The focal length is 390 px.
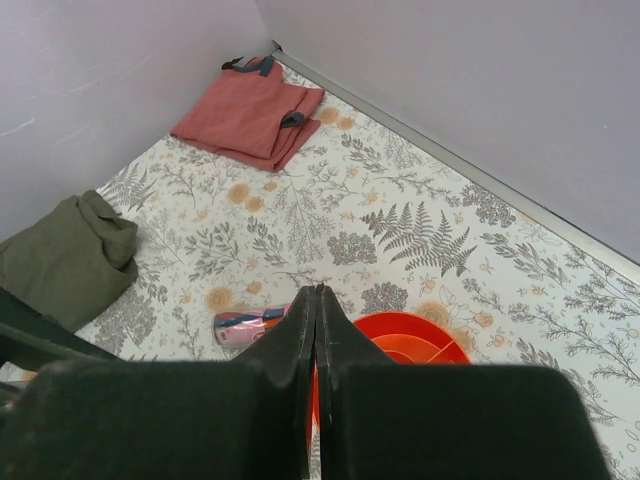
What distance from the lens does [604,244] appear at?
0.47 metres

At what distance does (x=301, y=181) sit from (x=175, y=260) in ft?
0.76

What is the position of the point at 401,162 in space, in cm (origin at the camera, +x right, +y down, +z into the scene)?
(12.0, -12.2, 58.4)

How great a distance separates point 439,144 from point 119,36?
0.56 m

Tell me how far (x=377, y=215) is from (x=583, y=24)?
0.30 metres

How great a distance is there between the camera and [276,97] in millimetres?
690

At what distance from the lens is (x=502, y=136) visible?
492mm

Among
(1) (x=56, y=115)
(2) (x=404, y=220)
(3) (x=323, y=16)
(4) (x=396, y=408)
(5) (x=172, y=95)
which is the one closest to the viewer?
(4) (x=396, y=408)

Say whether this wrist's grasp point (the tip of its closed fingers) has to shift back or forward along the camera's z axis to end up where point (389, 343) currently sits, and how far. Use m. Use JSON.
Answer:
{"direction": "forward", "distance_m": 0.268}

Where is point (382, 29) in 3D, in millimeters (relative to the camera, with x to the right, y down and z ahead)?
(84, -289, 525)

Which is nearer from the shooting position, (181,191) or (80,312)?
(80,312)

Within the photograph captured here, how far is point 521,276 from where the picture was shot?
46.1 cm

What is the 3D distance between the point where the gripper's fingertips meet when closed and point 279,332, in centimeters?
5.3

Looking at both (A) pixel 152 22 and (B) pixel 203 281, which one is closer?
(B) pixel 203 281

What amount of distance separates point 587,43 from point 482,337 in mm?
301

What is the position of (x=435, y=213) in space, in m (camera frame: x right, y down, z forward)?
(0.155, -0.042, 0.529)

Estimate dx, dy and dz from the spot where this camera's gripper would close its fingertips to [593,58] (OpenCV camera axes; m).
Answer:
(0.241, -0.182, 0.191)

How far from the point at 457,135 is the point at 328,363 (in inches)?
21.52

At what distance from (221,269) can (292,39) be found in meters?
0.47

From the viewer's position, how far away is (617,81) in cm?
33.9

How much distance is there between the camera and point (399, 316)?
0.38 metres

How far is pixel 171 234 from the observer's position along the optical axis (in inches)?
24.95

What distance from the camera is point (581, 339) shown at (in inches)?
16.24

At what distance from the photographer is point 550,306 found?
1.431ft

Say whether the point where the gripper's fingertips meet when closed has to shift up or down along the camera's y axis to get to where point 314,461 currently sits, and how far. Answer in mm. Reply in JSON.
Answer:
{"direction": "down", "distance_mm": 26}

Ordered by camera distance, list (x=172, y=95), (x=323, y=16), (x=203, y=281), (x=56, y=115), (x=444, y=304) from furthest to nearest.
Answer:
(x=172, y=95) → (x=56, y=115) → (x=323, y=16) → (x=203, y=281) → (x=444, y=304)
